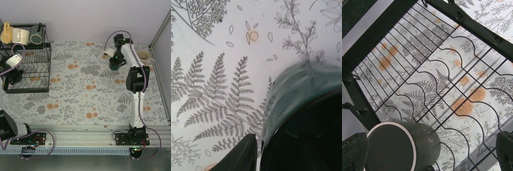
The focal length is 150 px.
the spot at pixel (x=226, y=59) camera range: 140 mm
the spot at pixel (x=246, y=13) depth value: 128 mm
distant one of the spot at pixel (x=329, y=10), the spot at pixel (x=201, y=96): the spot at pixel (x=201, y=96)
